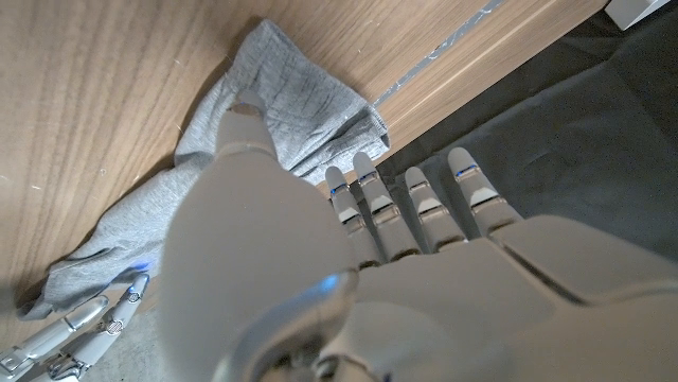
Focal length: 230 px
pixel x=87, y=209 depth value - 20.3 cm.
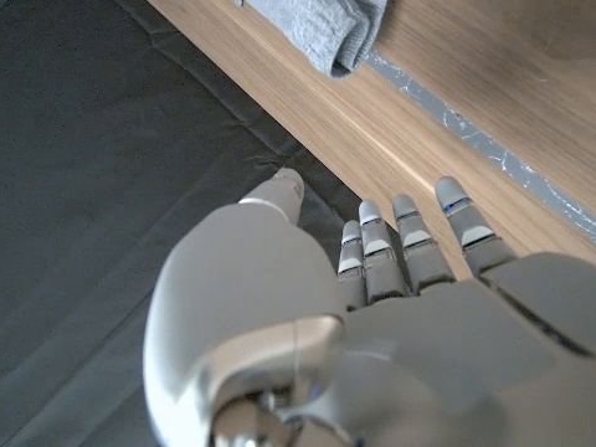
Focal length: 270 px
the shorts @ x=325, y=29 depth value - 18.7 cm.
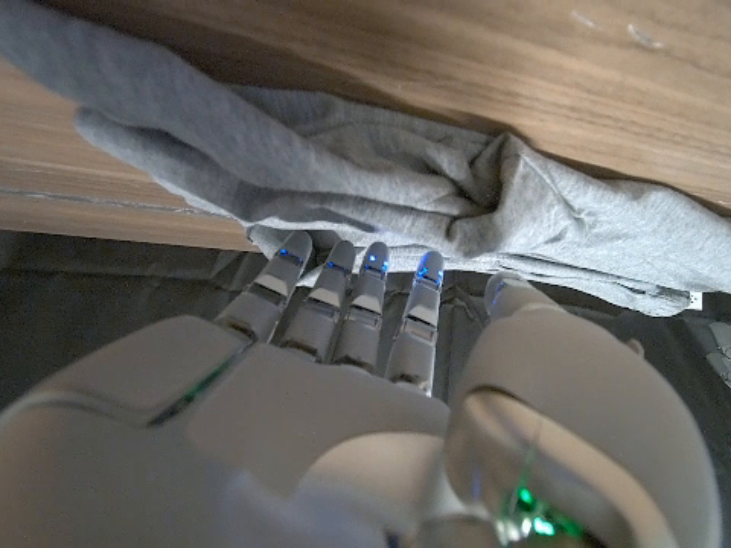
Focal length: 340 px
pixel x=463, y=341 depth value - 63.1 cm.
